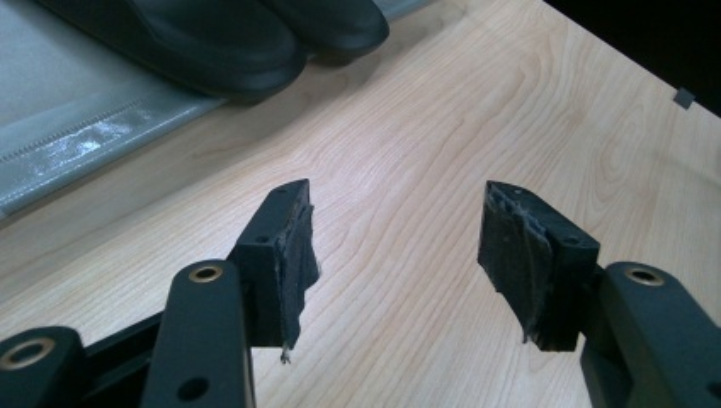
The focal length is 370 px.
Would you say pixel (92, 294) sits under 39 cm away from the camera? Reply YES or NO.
YES
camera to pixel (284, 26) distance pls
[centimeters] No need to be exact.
25
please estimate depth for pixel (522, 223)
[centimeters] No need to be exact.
8
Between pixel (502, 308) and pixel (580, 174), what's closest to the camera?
pixel (502, 308)
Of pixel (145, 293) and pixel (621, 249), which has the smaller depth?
pixel (145, 293)
